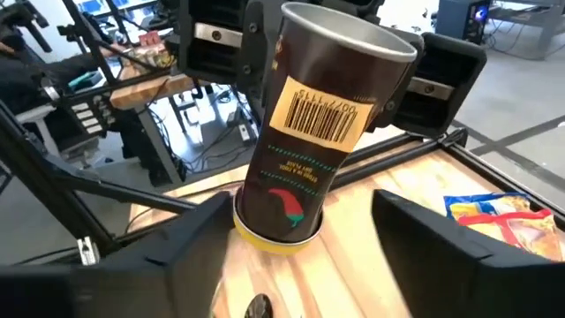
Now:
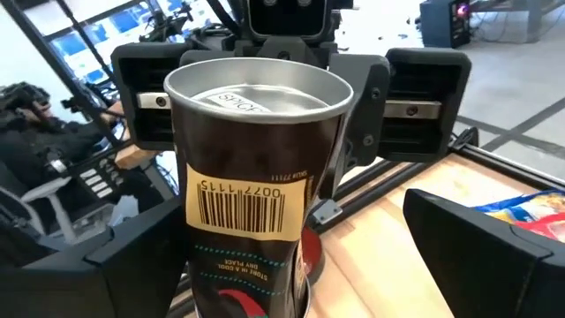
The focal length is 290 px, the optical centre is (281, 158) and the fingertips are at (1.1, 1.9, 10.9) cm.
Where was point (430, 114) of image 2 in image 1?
[442, 95]
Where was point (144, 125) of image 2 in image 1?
[193, 55]
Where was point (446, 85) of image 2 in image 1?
[461, 73]
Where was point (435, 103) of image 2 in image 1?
[449, 87]
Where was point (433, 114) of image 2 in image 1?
[445, 96]
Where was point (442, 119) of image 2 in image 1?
[451, 102]
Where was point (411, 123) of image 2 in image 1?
[425, 101]
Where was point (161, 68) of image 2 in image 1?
[221, 5]
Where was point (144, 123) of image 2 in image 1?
[194, 53]
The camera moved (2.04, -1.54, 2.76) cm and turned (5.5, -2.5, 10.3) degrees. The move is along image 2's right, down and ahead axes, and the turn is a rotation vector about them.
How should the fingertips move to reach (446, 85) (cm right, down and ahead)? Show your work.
In image 1: (461, 73)
Lens distortion: small, but the parallax is too slight for a reliable depth
Depth by eye: about 14.5 cm
Right of the camera = (x - centre x) * depth / focal length = (446 - 281) * 14.5 / 290 = 8.2 cm
Down from the camera = (y - centre y) * depth / focal length = (85 - 158) * 14.5 / 290 = -3.6 cm
Offset = (right, down, depth) - fingertips = (8.2, -3.6, 14.5) - (1.1, 1.9, 10.9) = (7.1, -5.5, 3.6) cm
Between the fingers? no
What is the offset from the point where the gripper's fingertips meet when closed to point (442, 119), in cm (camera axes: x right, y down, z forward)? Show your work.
In image 1: (451, 102)
Lens distortion: small
Corrected for the turn = (451, 102) rotated by (-5.5, 2.5, -10.3) degrees = (454, 99)
Shift in y = 99 - 119 = -20 px
Pixels from centre = 99 - 158 = -59 px
Depth = (focal length * move down - pixels from centre * move ahead) / shift = (290 * (-1.54) - (-59) * 2.76) / (-20) = (-446.6 - (-162.84)) / (-20) = -283.76 / (-20) = 14.2 cm
Right of the camera = (x - centre x) * depth / focal length = (442 - 281) * 14.2 / 290 = 7.9 cm
Down from the camera = (y - centre y) * depth / focal length = (119 - 158) * 14.2 / 290 = -1.9 cm
Offset = (right, down, depth) - fingertips = (7.9, -1.9, 14.2) - (1.1, 1.9, 10.9) = (6.8, -3.8, 3.3) cm
Between the fingers? no
